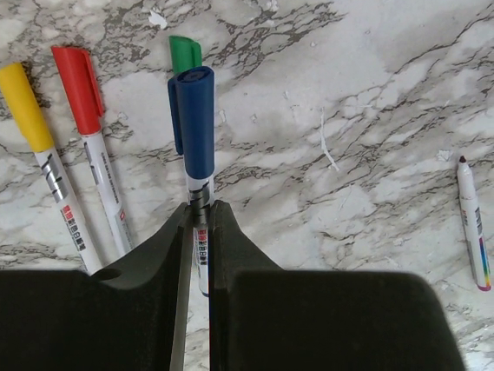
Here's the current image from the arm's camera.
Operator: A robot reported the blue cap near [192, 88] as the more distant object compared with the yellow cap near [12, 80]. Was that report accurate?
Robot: No
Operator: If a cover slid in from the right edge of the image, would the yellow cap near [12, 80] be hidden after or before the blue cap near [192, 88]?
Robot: After
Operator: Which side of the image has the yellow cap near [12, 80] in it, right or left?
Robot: Left
